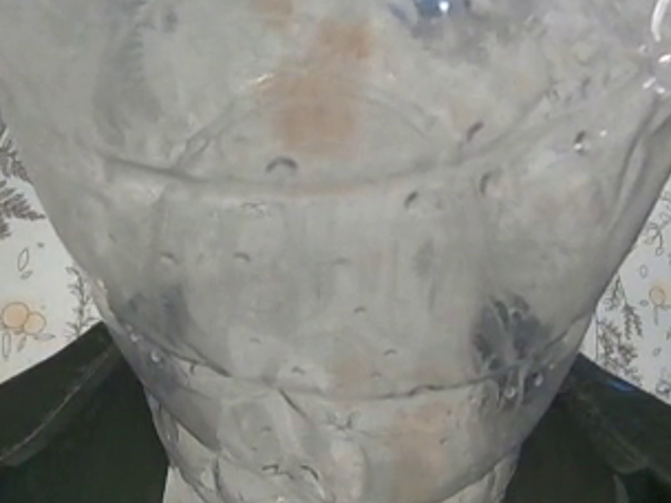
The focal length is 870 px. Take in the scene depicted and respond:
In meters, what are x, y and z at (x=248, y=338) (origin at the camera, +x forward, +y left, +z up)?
(0.069, 0.007, -0.007)

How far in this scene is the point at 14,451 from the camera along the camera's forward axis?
81mm

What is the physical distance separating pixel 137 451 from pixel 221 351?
56 mm

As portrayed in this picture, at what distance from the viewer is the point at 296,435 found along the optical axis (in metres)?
0.073

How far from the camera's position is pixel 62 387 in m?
0.100

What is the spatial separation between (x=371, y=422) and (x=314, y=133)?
0.024 meters

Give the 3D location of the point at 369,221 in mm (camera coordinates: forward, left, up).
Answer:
(67, -3, 2)

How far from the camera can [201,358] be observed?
0.236 ft

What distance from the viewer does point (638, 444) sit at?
83mm

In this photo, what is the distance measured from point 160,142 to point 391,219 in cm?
1.9

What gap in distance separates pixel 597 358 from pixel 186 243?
1.203 feet

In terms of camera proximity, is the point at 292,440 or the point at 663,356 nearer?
the point at 292,440

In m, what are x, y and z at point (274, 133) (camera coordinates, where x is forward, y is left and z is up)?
(0.067, 0.005, 0.009)

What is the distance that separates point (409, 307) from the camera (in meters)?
0.069

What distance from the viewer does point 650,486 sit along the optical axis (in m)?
0.072

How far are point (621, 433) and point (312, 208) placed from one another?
42mm

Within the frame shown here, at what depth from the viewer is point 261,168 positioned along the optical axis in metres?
0.066

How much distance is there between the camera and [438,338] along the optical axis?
0.232 ft

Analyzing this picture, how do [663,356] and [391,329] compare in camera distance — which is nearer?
[391,329]

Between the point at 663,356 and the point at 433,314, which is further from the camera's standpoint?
the point at 663,356

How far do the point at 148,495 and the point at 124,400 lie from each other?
0.071 ft
